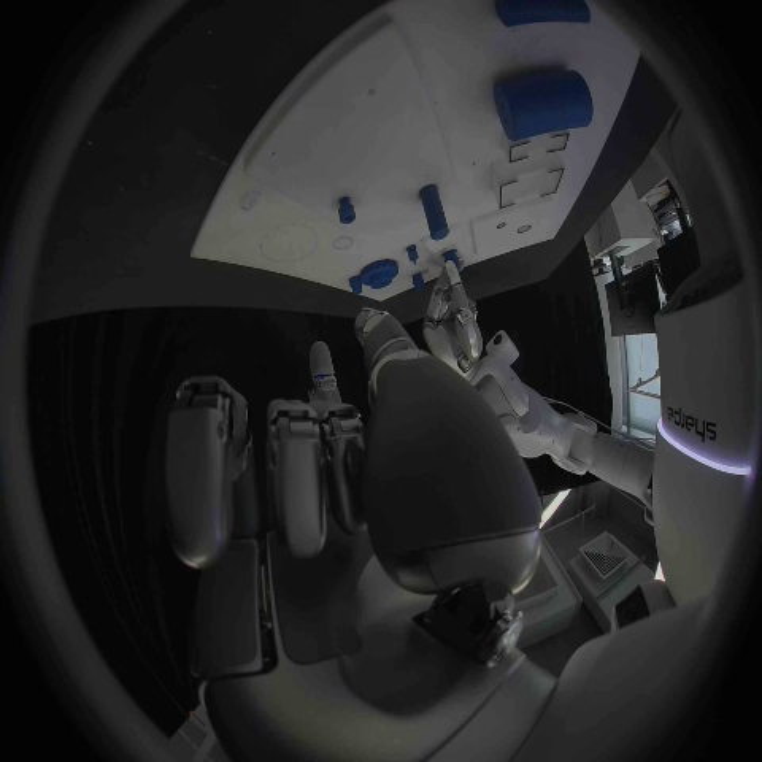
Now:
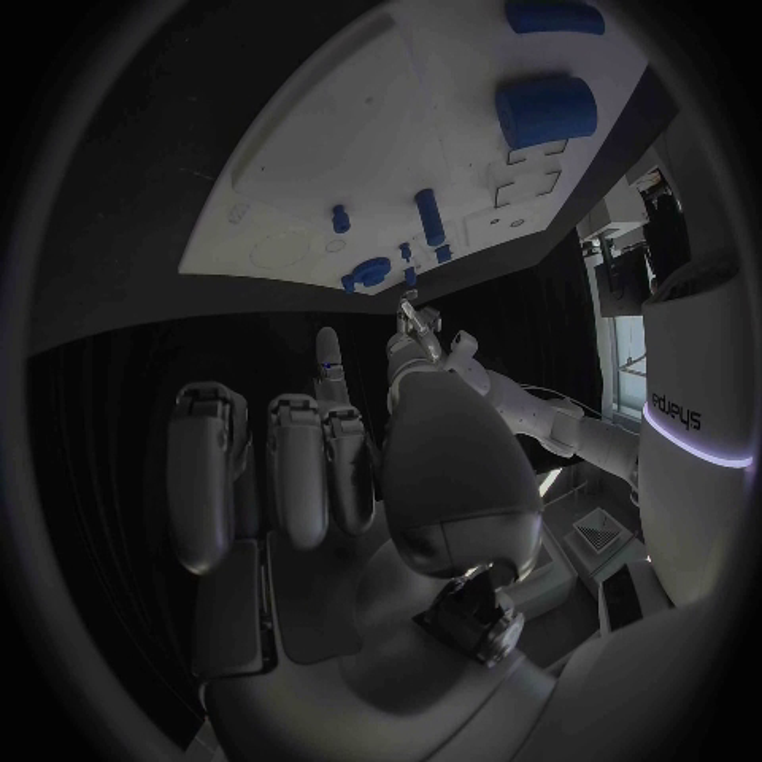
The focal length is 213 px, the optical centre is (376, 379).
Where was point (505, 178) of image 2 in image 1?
[508, 176]
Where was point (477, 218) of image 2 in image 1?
[483, 221]
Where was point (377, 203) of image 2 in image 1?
[382, 198]
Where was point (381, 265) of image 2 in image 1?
[389, 268]
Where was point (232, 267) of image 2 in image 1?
[242, 256]
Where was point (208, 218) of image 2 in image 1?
[222, 202]
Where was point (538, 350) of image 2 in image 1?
[548, 367]
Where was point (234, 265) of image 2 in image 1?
[244, 255]
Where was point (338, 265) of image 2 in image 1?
[346, 265]
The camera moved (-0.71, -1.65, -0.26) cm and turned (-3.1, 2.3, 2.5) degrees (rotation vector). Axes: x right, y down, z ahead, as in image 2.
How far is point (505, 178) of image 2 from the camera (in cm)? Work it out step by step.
Same point in image 1: (508, 176)
Lens distortion: too large to triangulate
Estimated depth ~ 13.4 cm
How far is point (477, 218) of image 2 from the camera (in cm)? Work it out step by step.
Same point in image 1: (483, 221)
Lens distortion: too large to triangulate
Estimated depth ~ 22.1 cm
